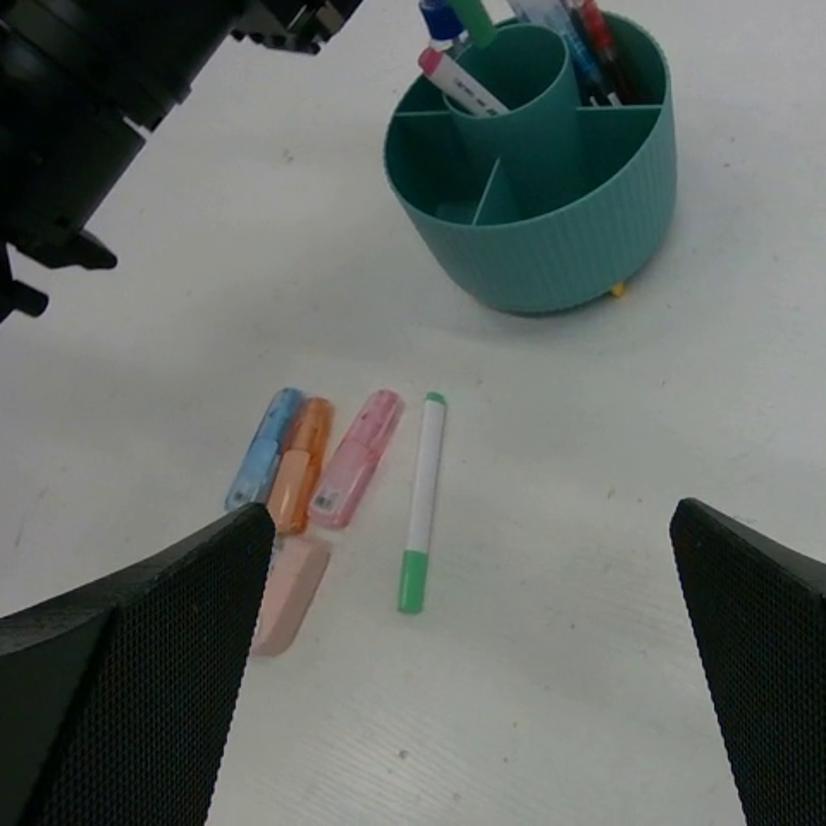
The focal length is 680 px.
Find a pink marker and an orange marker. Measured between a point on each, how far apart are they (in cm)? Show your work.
Pink marker: pixel (348, 474), depth: about 37.8 cm
Orange marker: pixel (302, 460), depth: about 39.3 cm
Offset across the image: about 3.1 cm
Depth offset = 39.3 - 37.8 = 1.5 cm
Total distance = sqrt(offset across the image^2 + depth offset^2) = sqrt(3.1^2 + 1.5^2) = 3.4 cm
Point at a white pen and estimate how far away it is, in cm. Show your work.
Position in the image: (439, 67)
Edge pixels: (421, 53), (496, 114)
Size in the image = sqrt((496 - 421)^2 + (114 - 53)^2) = 97 px
Physical size: about 4.3 cm
Distance = focal length * physical size / size in the image = 680 * 4.3 / 97 = 30.1 cm
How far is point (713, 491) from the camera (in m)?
0.323
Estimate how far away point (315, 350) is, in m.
0.440
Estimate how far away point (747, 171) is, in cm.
39.2
